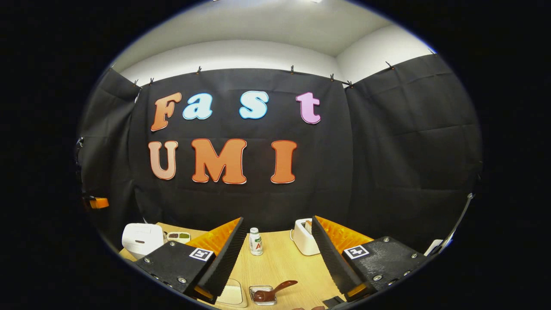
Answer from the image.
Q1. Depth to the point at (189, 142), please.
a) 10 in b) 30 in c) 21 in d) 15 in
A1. b

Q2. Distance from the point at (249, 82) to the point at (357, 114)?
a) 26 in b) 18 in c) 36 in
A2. c

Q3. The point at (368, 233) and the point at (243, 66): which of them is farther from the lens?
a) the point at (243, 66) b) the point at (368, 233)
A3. a

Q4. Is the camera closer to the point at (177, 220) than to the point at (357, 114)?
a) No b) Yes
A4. b

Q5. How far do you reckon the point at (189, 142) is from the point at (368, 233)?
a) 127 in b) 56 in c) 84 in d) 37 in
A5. b

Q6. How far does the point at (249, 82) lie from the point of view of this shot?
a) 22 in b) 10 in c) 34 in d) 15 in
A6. c

